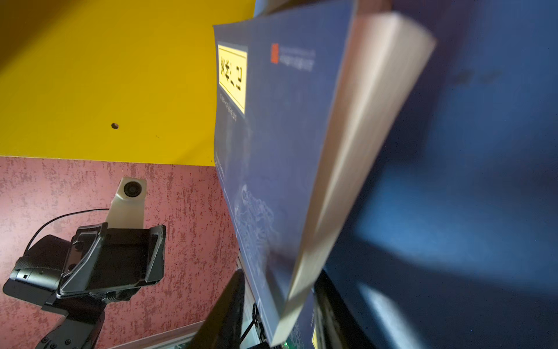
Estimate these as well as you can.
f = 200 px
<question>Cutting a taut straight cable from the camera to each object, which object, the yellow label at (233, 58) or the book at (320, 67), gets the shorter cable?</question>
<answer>The book.</answer>
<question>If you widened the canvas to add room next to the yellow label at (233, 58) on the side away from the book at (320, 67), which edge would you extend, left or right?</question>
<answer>Left.</answer>
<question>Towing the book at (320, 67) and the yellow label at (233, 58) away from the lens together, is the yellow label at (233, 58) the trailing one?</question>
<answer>No.</answer>
